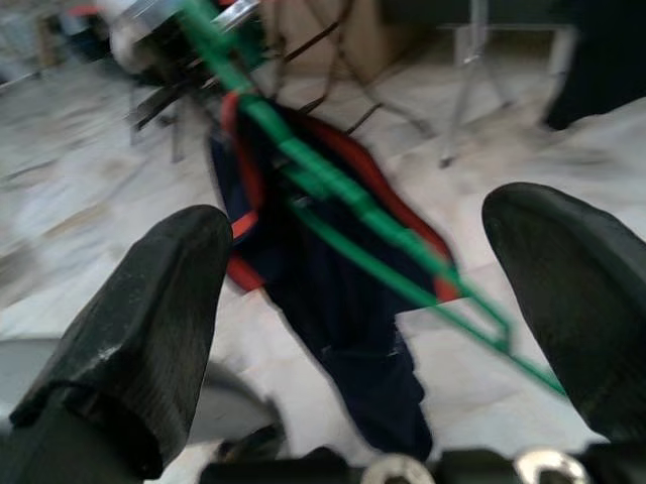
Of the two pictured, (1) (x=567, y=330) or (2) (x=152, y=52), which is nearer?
(1) (x=567, y=330)

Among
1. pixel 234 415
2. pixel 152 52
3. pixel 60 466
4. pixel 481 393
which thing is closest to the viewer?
pixel 60 466

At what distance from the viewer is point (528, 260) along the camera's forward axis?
0.083m

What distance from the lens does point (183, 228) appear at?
77mm

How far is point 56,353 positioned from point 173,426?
0.072ft

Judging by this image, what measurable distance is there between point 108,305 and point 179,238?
17mm

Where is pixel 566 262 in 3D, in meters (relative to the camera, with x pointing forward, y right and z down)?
(0.071, 0.042, 0.004)

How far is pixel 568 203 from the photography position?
82mm

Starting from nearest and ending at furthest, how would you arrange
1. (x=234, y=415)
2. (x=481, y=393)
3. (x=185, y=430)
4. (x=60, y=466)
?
(x=60, y=466) → (x=185, y=430) → (x=234, y=415) → (x=481, y=393)

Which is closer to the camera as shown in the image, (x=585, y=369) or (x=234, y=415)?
(x=585, y=369)

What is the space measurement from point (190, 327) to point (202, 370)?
1.3 centimetres

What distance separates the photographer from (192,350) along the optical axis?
0.072m

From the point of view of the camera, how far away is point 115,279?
0.066 m

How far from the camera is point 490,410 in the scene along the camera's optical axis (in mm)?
812

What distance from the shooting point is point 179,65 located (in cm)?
21.9

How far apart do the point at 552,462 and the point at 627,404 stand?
0.049 feet

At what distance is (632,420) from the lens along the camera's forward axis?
64 mm

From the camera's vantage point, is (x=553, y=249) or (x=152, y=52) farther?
(x=152, y=52)

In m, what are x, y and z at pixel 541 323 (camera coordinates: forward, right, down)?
(0.084, 0.045, 0.018)

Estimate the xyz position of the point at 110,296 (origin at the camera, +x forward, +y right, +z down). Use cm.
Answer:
(6.3, -3.4, 0.9)

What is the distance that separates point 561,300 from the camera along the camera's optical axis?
0.072m

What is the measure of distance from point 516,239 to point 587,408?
0.034 metres
